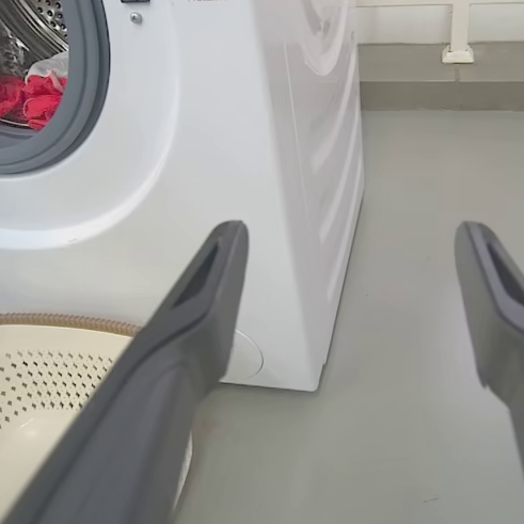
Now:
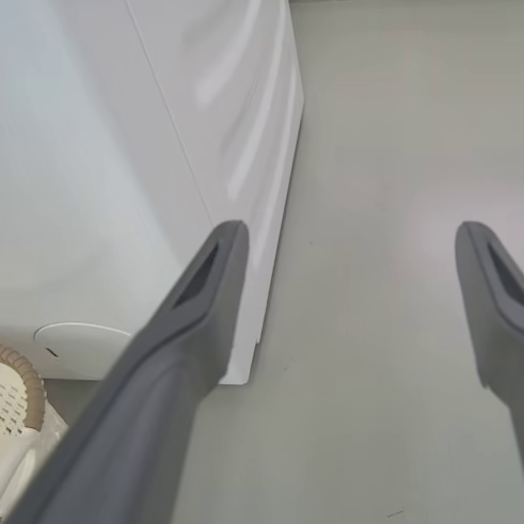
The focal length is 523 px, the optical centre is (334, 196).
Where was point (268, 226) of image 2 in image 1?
[338, 270]
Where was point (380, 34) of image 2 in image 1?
[429, 139]
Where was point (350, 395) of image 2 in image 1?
[397, 410]
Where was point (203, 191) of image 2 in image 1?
[308, 229]
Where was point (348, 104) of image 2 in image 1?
[401, 191]
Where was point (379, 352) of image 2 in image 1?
[421, 381]
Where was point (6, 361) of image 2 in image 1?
hidden
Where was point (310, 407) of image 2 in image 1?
[364, 416]
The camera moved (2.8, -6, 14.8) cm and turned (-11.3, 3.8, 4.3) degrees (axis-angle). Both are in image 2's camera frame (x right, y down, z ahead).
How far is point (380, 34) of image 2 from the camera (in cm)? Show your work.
Same point in image 1: (429, 139)
Lens distortion: small
With the camera's turn undone = (429, 139) rotated by (11.3, -3.8, -4.3) degrees = (388, 26)
Shift in x = 388 − 380 = 8 px, too small to triangulate
Depth ≈ 86.8 cm
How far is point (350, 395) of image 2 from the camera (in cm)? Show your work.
Same point in image 1: (397, 410)
Lens distortion: small
With the camera's turn undone = (397, 410) rotated by (11.3, -3.8, -4.3) degrees = (371, 293)
Shift in y = 293 − 395 = -102 px
Pixels from centre = 293 − 196 = 97 px
Depth = (focal length × move down − pixels from centre × move ahead) ÷ shift = (523 × (-6) − 97 × 14.8) ÷ (-102) = (-3138 − 1435.6) ÷ (-102) = -4573.6 ÷ (-102) = 44.8 cm
